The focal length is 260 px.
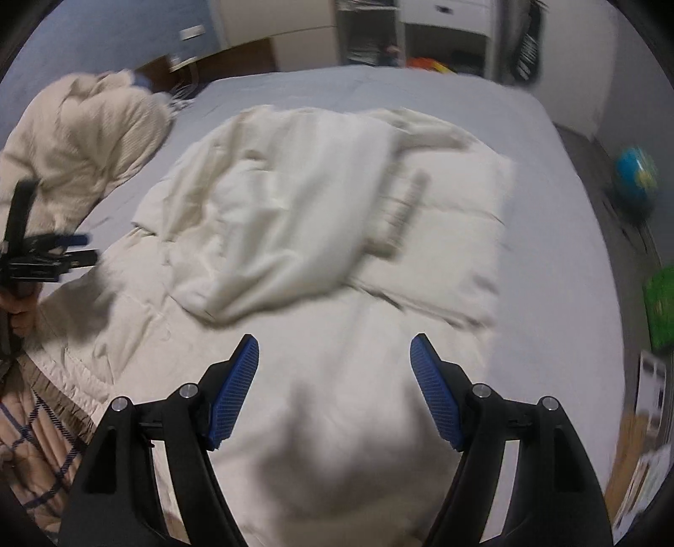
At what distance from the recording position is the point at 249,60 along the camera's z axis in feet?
3.021

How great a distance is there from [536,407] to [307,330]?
180 mm

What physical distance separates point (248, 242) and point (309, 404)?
144mm

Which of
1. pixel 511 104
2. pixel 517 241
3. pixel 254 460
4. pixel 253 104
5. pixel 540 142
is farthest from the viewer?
pixel 253 104

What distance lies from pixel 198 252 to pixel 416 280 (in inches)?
7.92

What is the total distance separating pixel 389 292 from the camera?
0.219 metres

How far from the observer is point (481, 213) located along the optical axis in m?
0.234

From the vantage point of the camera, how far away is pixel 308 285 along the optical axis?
218 mm

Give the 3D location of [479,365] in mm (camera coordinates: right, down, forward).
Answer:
(127, 80, 194)

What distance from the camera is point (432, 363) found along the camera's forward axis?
0.302 feet

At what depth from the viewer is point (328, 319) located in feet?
0.720

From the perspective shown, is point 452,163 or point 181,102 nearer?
point 452,163

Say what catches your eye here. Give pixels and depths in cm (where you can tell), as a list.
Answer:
- cream blanket (80, 139)
- cream quilt (320, 236): 20.0 cm
- grey bed (560, 236)
- globe (636, 177)

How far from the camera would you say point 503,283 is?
24.4 cm

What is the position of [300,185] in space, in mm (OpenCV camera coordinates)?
(-30, -75, 209)

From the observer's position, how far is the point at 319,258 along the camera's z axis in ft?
0.663

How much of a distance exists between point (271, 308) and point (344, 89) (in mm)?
717

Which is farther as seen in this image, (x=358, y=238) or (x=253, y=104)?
(x=253, y=104)
